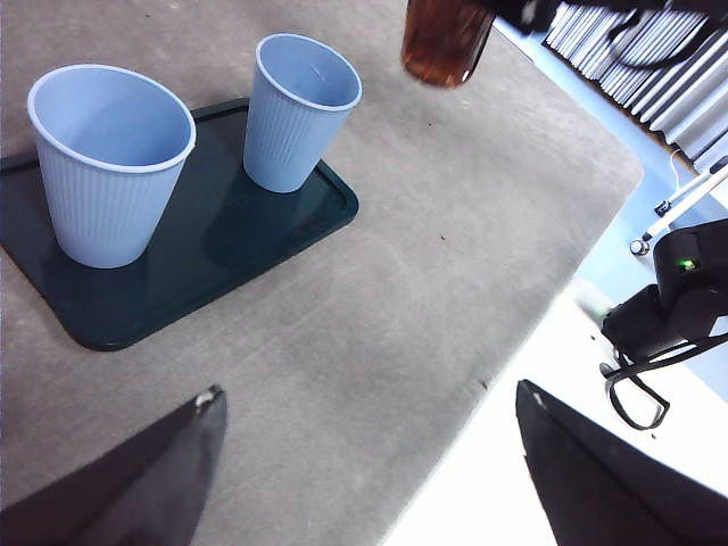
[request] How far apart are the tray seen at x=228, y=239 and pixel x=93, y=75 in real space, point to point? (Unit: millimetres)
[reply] About 146 millimetres
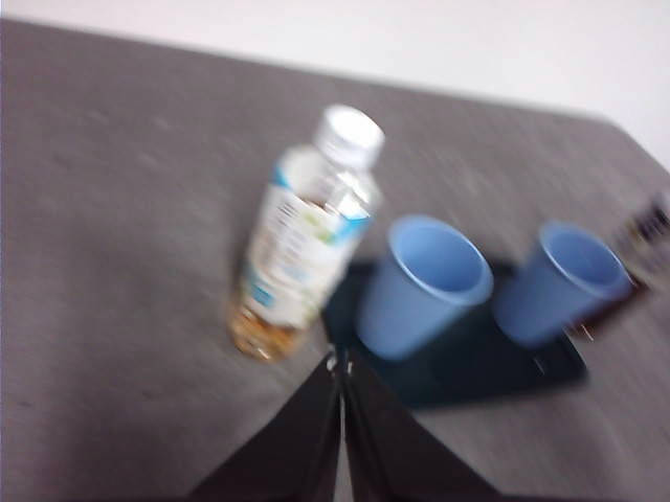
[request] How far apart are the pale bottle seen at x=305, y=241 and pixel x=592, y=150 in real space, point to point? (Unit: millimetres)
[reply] About 824 millimetres
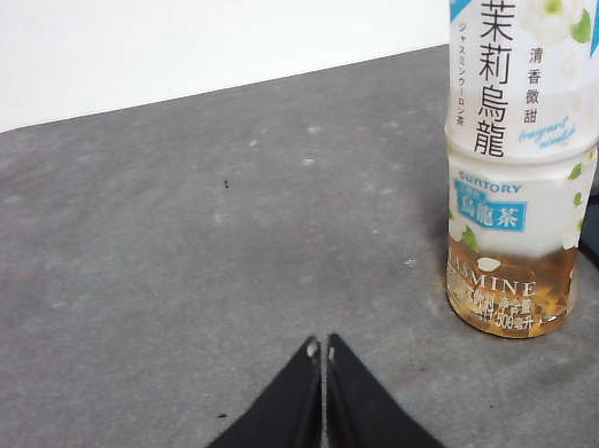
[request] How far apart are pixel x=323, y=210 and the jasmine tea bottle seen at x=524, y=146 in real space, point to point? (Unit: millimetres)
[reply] About 201 millimetres
